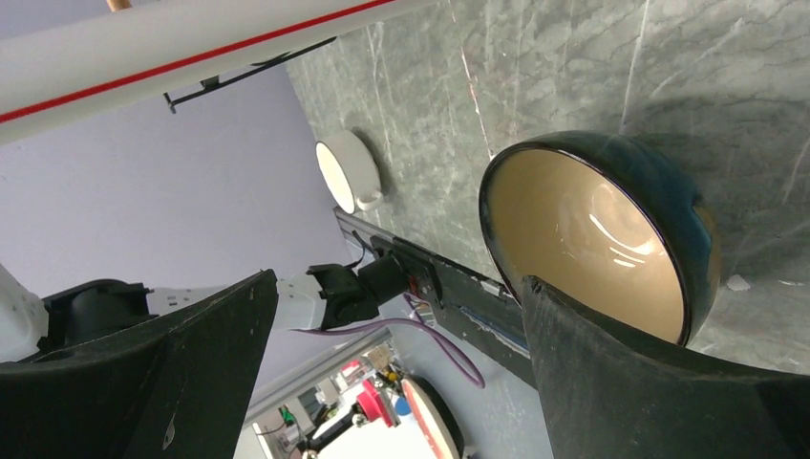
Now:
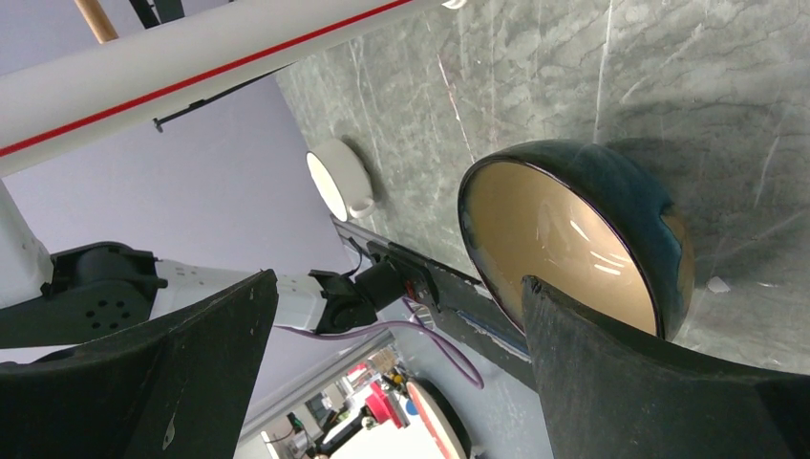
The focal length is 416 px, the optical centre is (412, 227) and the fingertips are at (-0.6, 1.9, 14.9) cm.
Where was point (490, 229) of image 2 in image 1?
[508, 220]
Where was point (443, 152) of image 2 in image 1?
[459, 145]
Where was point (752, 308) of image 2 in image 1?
[771, 306]
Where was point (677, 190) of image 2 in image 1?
[704, 187]
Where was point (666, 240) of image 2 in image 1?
[698, 232]
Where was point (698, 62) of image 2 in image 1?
[735, 57]
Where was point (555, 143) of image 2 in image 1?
[581, 134]
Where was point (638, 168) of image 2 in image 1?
[668, 161]
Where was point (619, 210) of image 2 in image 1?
[651, 200]
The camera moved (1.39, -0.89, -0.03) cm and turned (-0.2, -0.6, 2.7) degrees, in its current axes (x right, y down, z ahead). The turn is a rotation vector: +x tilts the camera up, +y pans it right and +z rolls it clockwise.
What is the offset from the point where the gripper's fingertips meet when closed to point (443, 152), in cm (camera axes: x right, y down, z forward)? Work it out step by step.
Same point in image 1: (459, 145)
Lens distortion: small
Corrected for the turn = (459, 145) rotated by (0.2, 0.6, -2.7) degrees = (459, 141)
Disparity in x = 459 - 443 = 16 px
Pixels from centre = 459 - 412 = 47 px
Depth = (focal length × move right - pixels from centre × move ahead) / disparity = (416 × 1.39 - 47 × (-0.03)) / 16 = (578.24 - (-1.41)) / 16 = 579.65 / 16 = 36.2 cm
Right of the camera = (x - centre x) × depth / focal length = (443 - 412) × 36.2 / 416 = 2.7 cm
Down from the camera = (y - centre y) × depth / focal length = (152 - 227) × 36.2 / 416 = -6.5 cm
From the fingertips = (right, down, depth) - fingertips = (2.7, -6.5, 36.2) - (-0.6, 1.9, 14.9) = (3.3, -8.4, 21.3) cm
If I closed now, would that point be between the fingertips? no
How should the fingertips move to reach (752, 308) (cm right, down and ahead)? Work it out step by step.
Same point in image 1: (771, 306)
Lens distortion: small
Corrected for the turn = (771, 306) rotated by (0.2, 0.6, -2.7) degrees = (782, 288)
Disparity in x = 782 - 752 = 30 px
Pixels from centre = 782 - 412 = 370 px
Depth = (focal length × move right - pixels from centre × move ahead) / disparity = (416 × 1.39 - 370 × (-0.03)) / 30 = (578.24 - (-11.1)) / 30 = 589.34 / 30 = 19.6 cm
Right of the camera ≈ 16.3 cm
Down from the camera ≈ 3.9 cm
From the fingertips = (right, down, depth) - fingertips = (16.3, 3.9, 19.6) - (-0.6, 1.9, 14.9) = (16.9, 2.0, 4.7) cm
If I closed now, would that point be between the fingertips? no
